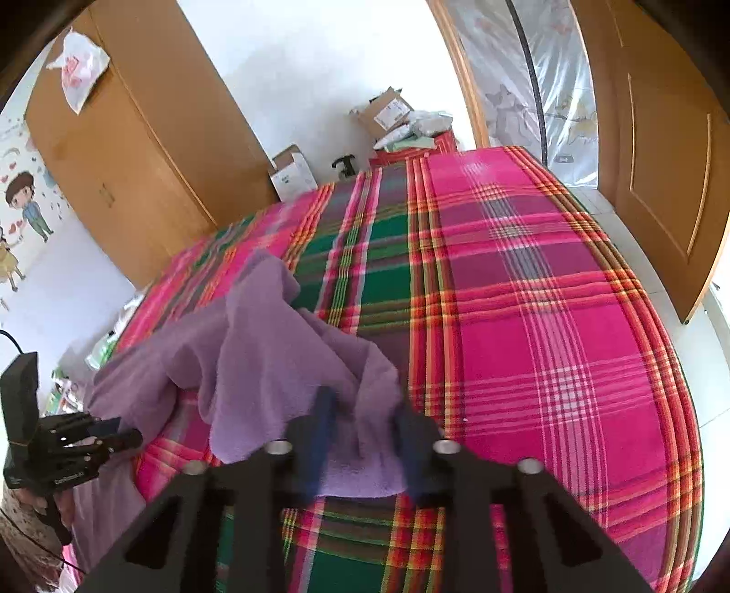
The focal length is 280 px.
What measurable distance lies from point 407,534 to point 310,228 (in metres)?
0.316

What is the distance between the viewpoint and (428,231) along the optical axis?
9.17 inches

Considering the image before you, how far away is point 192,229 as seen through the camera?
85.3 centimetres

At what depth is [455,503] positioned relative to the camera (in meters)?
0.054

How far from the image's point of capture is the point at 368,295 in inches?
8.19

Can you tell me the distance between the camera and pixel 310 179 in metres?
1.161

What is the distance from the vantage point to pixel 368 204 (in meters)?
0.310

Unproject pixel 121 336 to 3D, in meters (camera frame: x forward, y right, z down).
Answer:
(0.412, -0.489, 0.034)

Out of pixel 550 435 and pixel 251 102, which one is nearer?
pixel 550 435

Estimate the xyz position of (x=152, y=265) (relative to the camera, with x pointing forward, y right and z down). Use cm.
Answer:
(101.9, -97.9, -25.5)

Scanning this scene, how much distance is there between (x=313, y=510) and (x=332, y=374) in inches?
2.96

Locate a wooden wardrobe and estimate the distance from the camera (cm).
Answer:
[150,151], 59.3 cm

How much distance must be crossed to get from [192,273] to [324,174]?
102.3 centimetres

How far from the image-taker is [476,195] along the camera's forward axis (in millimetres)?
246

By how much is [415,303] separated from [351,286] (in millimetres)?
60

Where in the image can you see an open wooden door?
(662, 151)

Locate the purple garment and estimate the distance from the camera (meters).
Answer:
(264,346), 0.141 meters

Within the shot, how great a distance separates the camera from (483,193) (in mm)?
243

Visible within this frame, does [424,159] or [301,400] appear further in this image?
[424,159]

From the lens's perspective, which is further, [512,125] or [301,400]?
[512,125]
